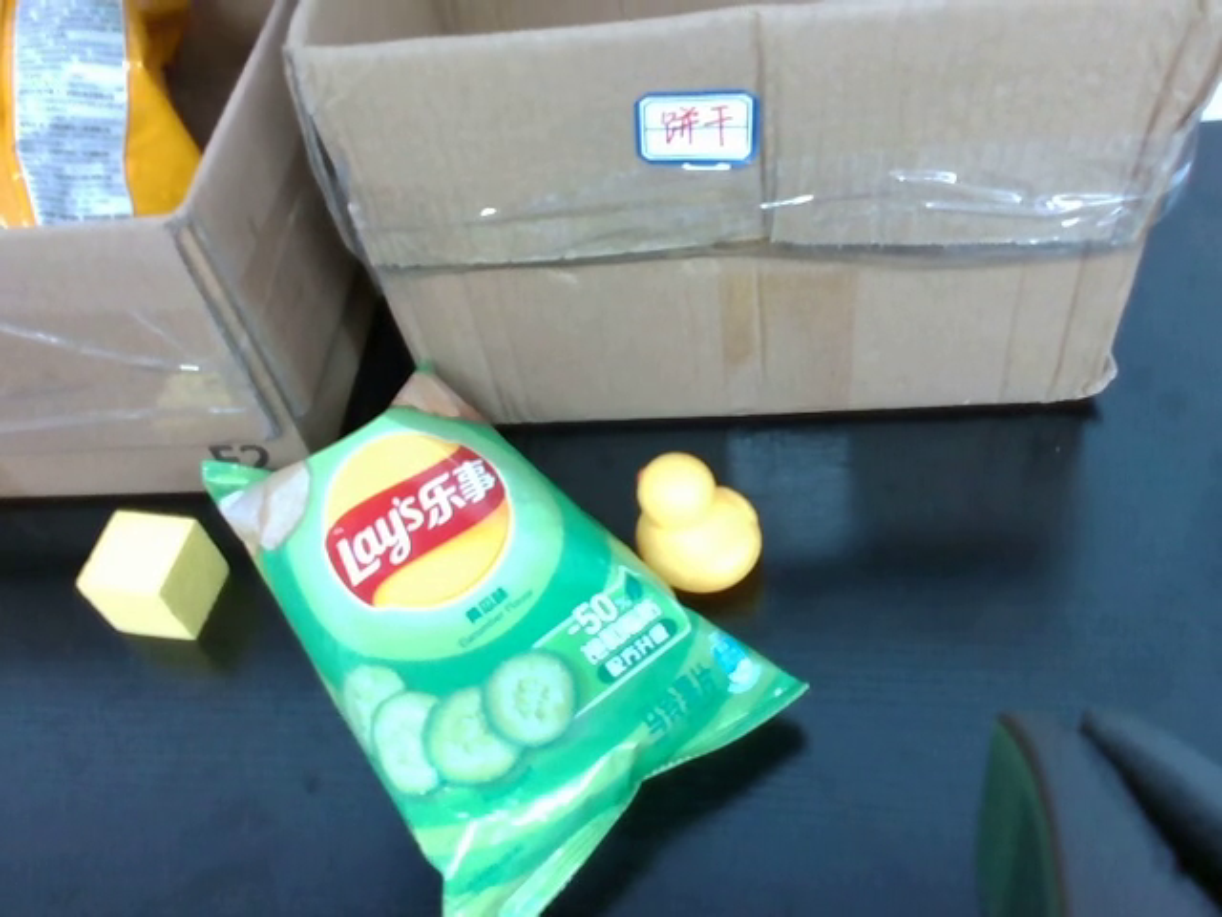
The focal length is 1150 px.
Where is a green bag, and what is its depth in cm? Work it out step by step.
Pixel: (516, 673)
Edge pixels: (331, 447), (627, 803)
Size in the image = √((627 − 331)² + (803 − 447)²) = 463 px
Physical size ≈ 15.6 cm
Depth = focal length × physical size / size in the image = 1150 × 15.6 / 463 = 38.7 cm
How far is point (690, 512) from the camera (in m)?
0.429
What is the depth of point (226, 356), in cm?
43.1
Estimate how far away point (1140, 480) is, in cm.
44.9
